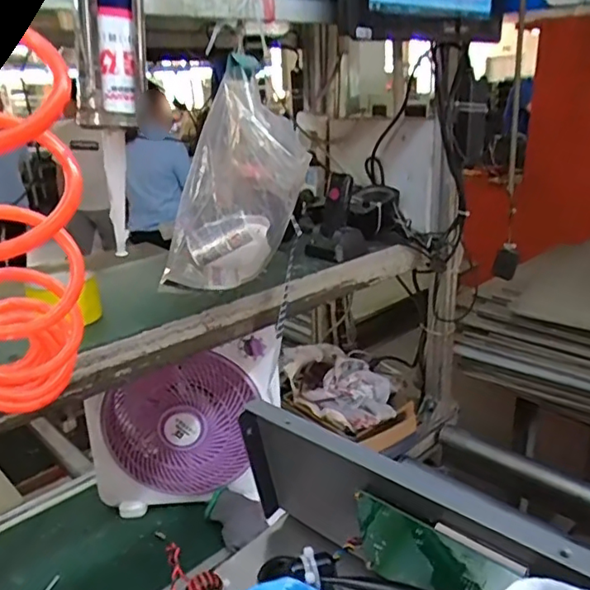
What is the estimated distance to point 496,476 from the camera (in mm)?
1189

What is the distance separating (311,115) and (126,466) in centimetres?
85.2

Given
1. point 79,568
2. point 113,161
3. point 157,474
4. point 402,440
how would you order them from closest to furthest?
1. point 113,161
2. point 79,568
3. point 157,474
4. point 402,440

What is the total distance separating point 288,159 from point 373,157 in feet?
1.902

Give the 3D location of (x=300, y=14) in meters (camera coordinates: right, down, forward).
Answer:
(0.008, -0.405, 0.816)

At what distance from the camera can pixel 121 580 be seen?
83.7 centimetres

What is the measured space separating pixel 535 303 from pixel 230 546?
2.360 ft

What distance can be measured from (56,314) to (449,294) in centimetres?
95.7

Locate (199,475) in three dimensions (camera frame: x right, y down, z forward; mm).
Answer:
(-163, 309, 966)

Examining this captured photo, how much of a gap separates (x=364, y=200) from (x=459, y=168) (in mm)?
183

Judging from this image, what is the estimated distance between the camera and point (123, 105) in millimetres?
441

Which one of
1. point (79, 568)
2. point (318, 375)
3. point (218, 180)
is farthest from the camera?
point (318, 375)

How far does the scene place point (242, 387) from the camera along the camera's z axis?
932 millimetres

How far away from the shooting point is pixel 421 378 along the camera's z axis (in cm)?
127.1

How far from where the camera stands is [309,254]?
1012 mm

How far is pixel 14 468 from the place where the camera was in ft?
5.577

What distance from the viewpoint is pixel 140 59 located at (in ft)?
1.443

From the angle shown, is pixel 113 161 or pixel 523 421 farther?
pixel 523 421

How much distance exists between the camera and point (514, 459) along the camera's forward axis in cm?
110.8

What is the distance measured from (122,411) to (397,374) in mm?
663

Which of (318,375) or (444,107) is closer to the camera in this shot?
(444,107)

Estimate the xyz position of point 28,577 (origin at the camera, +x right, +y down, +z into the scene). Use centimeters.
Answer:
(-40.8, 43.2, 86.5)

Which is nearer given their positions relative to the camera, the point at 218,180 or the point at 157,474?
the point at 218,180
